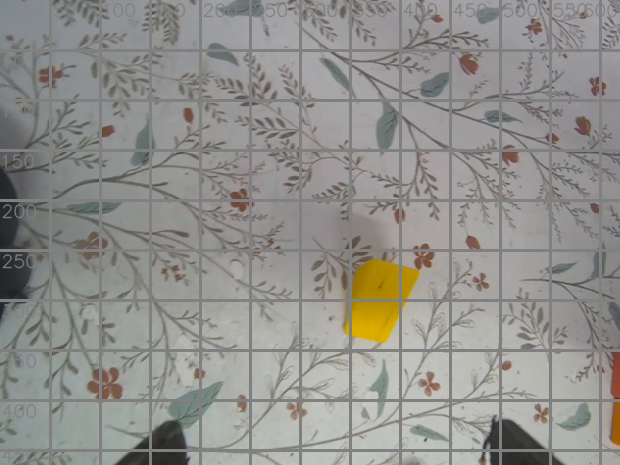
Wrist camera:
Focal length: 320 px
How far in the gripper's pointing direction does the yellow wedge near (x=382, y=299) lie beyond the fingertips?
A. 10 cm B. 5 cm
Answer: A.
